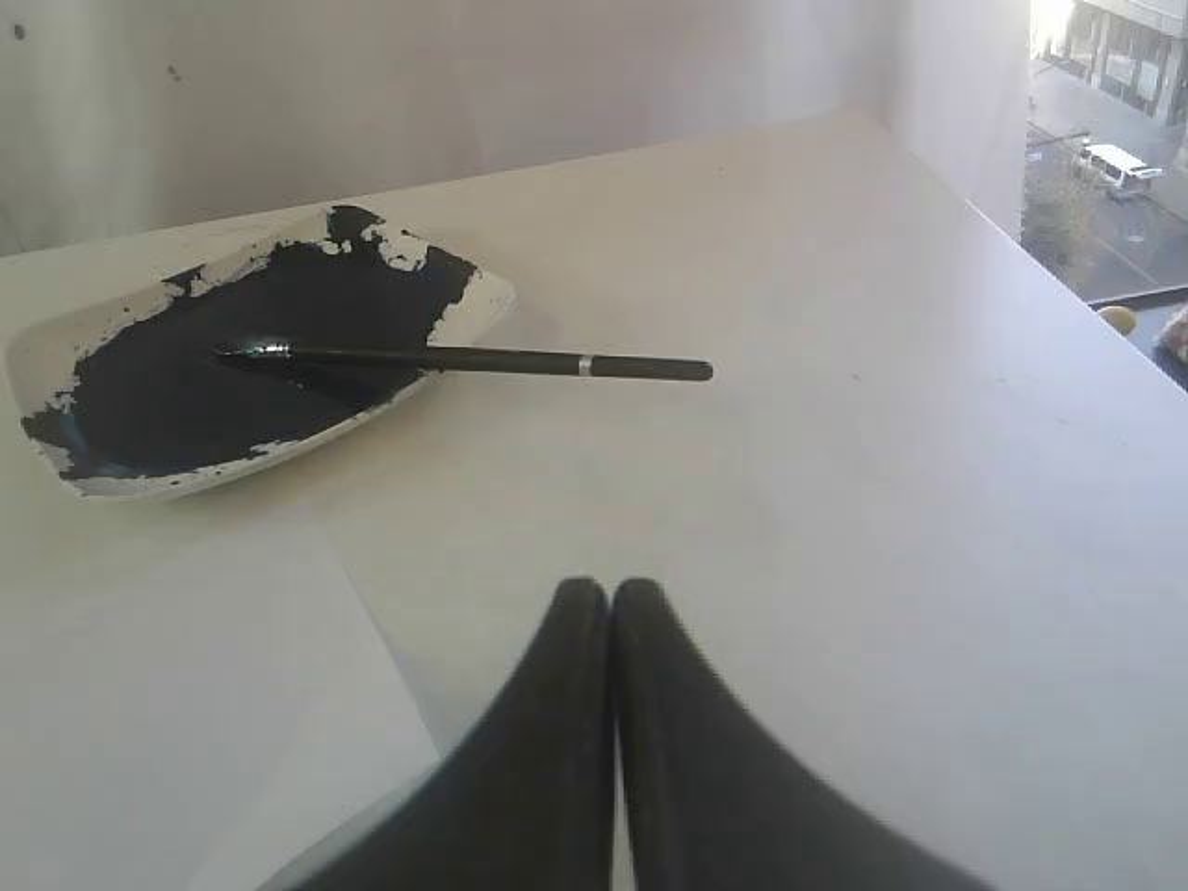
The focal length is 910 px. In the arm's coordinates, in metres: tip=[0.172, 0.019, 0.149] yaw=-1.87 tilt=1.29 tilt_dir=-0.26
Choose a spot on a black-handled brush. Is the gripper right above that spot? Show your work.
Black-handled brush: pixel (487, 362)
Spot straight below the gripper: below the image
Gap right in the image ≈ -0.066 m
Gap up in the image ≈ 0.283 m
Image right, in the arm's axes = (cos(yaw), sin(yaw)) = (cos(-1.87), sin(-1.87)) = (-0.295, -0.956)
Image up, in the arm's axes = (-sin(yaw), cos(yaw)) = (0.956, -0.295)
Move = gap right · image right + gap up · image up = -0.066 · (-0.295, -0.956) + 0.283 · (0.956, -0.295) = (0.290, -0.020) m
New position = tip + move = (0.172, 0.019) + (0.290, -0.020) = (0.462, -0.001) m
Distance to move = √(0.290² + (-0.020)²) = 0.291 m
Lined up (within 0.02 m)? 0.291 ≥ 0.02, so no
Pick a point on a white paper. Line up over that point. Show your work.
White paper: pixel (169, 689)
Spot straight below the gripper: below the image
Gap right in the image ≈ -0.175 m
Gap up in the image ≈ 0.133 m
Image right, in the arm's axes = (cos(yaw), sin(yaw)) = (cos(-1.87), sin(-1.87)) = (-0.295, -0.956)
Image up, in the arm's axes = (-sin(yaw), cos(yaw)) = (0.956, -0.295)
Move = gap right · image right + gap up · image up = -0.175 · (-0.295, -0.956) + 0.133 · (0.956, -0.295) = (0.179, 0.128) m
New position = tip + move = (0.172, 0.019) + (0.179, 0.128) = (0.351, 0.147) m
Distance to move = √(0.179² + 0.128²) = 0.220 m
Lined up before moving (within 0.02 m)? 0.220 ≥ 0.02, so no
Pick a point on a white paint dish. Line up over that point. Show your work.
White paint dish: pixel (466, 296)
Spot straight below the gripper: below the image
Gap right in the image ≈ -0.092 m
Gap up in the image ≈ 0.388 m
Image right, in the arm's axes = (cos(yaw), sin(yaw)) = (cos(-1.87), sin(-1.87)) = (-0.295, -0.956)
Image up, in the arm's axes = (-sin(yaw), cos(yaw)) = (0.956, -0.295)
Move = gap right · image right + gap up · image up = -0.092 · (-0.295, -0.956) + 0.388 · (0.956, -0.295) = (0.398, -0.027) m
New position = tip + move = (0.172, 0.019) + (0.398, -0.027) = (0.570, -0.008) m
Distance to move = √(0.398² + (-0.027)²) = 0.399 m
Lined up before moving (within 0.02 m)? 0.399 ≥ 0.02, so no
